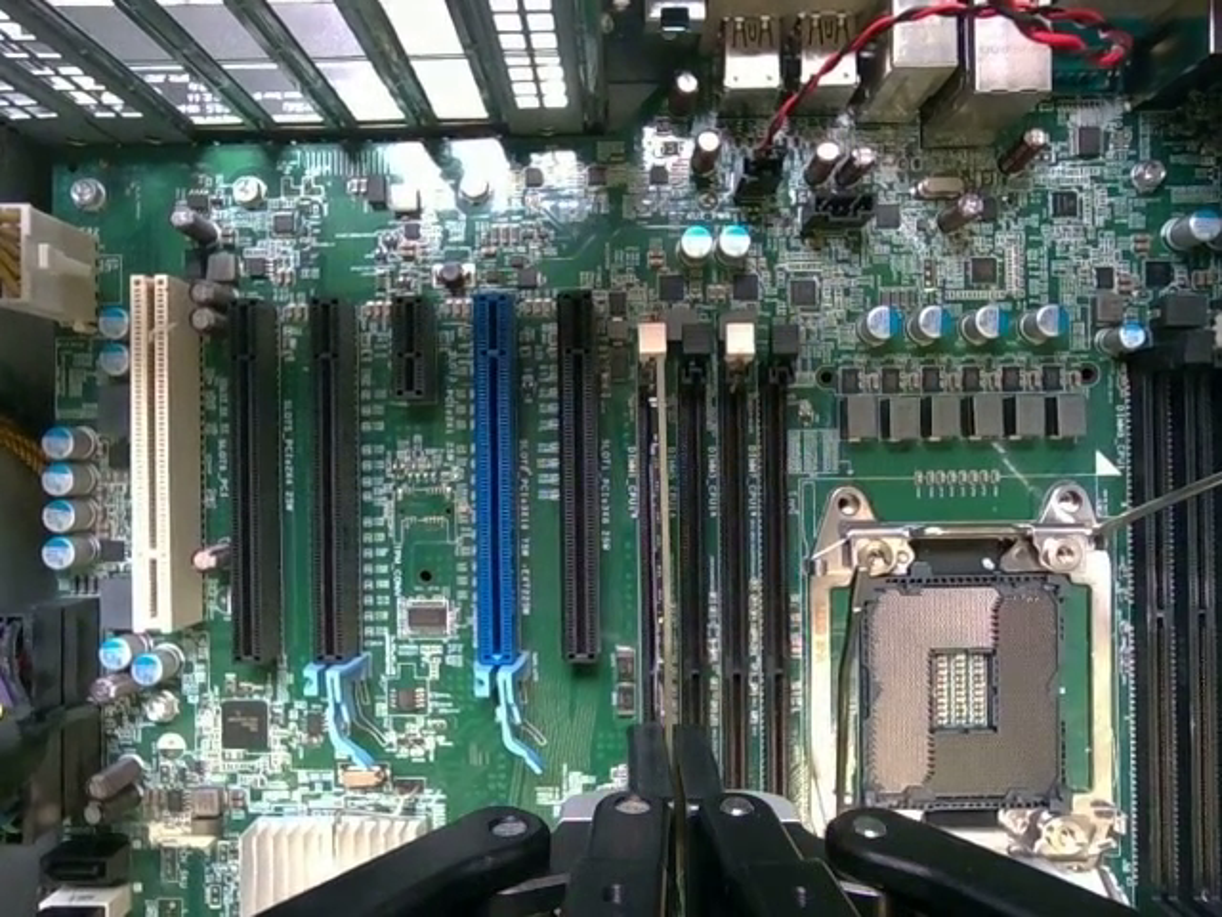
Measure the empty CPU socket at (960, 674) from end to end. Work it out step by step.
True size ~ 5.8 cm
Edges: (959, 577), (962, 806)
Size in the image = sqrt((962 - 959)**2 + (806 - 577)**2) = 229 px
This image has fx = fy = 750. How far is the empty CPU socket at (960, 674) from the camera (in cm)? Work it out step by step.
Distance = focal length * true size / size in the image = 750 * 5.8 / 229 = 19.0 cm
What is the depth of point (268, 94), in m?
0.173
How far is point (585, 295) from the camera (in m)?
0.185
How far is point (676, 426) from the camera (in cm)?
19.0
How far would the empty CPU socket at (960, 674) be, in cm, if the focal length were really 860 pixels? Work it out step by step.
Distance = focal length * true size / size in the image = 860 * 5.8 / 229 = 21.8 cm
